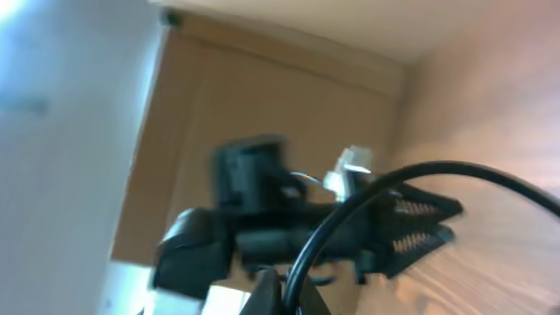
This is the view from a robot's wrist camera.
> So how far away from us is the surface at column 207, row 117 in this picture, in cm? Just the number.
96.7
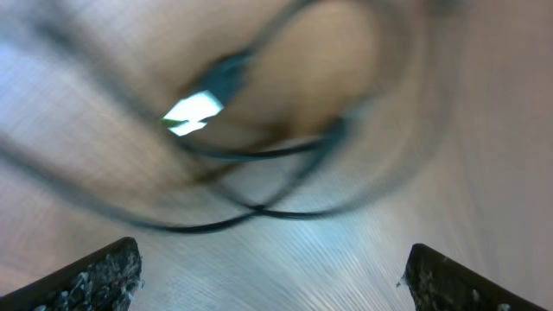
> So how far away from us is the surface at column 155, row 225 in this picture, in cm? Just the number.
13.0
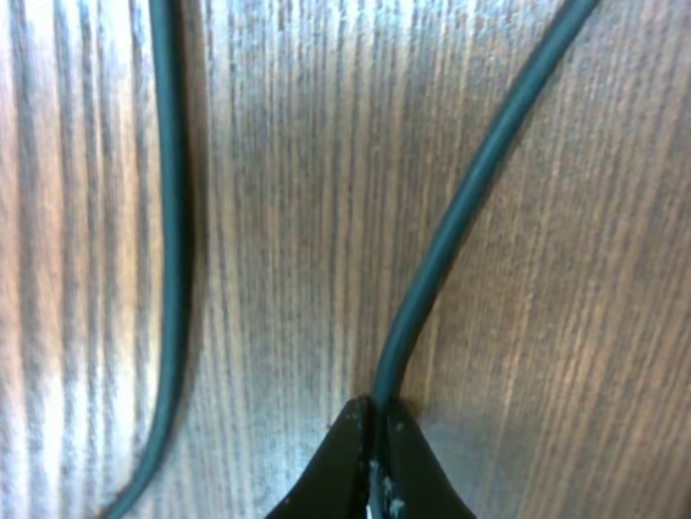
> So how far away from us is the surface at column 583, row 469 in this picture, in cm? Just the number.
9.9
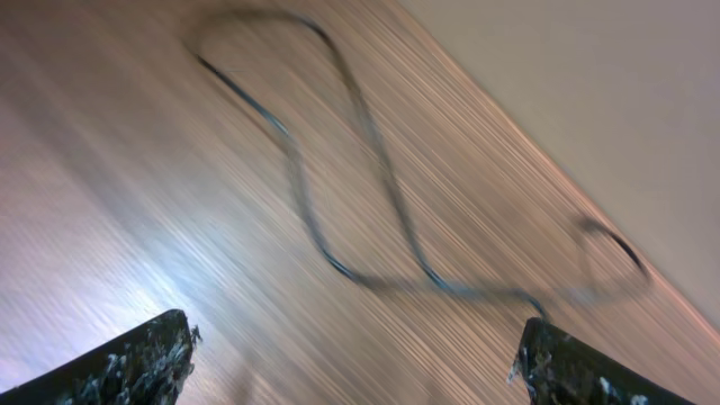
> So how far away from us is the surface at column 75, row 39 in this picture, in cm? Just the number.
22.1
